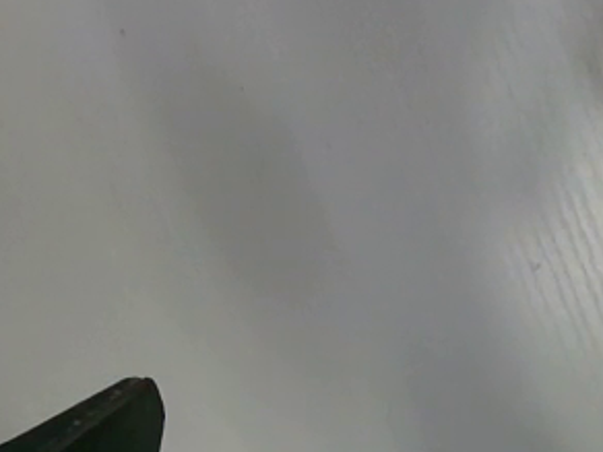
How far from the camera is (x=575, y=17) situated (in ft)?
0.818

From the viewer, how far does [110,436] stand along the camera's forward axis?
0.411ft

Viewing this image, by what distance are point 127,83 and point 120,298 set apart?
0.077 metres

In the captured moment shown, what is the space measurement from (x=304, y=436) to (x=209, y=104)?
12.6 centimetres

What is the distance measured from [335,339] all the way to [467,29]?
11.5 cm

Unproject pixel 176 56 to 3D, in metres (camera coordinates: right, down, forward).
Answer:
(-0.040, -0.055, 0.275)

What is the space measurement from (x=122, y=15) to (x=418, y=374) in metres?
0.158

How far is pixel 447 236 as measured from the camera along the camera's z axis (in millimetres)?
273

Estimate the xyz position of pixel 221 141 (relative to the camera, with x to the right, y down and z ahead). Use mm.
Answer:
(-26, -28, 279)

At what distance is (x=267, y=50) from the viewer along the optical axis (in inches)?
10.60

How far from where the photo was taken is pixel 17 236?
301 mm

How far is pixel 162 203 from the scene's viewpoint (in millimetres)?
288

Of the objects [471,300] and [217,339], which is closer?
[471,300]

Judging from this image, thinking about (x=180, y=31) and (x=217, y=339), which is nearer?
(x=180, y=31)

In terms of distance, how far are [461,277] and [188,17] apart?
12.4 centimetres

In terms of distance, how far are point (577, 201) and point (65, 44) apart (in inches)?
6.99

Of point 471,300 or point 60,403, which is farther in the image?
point 60,403

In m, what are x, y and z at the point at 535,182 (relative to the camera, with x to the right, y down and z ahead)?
(0.078, -0.014, 0.263)

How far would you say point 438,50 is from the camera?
25.9 centimetres

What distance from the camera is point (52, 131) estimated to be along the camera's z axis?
289mm

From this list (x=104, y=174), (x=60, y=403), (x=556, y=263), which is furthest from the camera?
(x=60, y=403)

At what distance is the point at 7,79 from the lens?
11.32 inches

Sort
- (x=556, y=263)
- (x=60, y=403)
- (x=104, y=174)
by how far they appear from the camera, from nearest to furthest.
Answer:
(x=556, y=263), (x=104, y=174), (x=60, y=403)
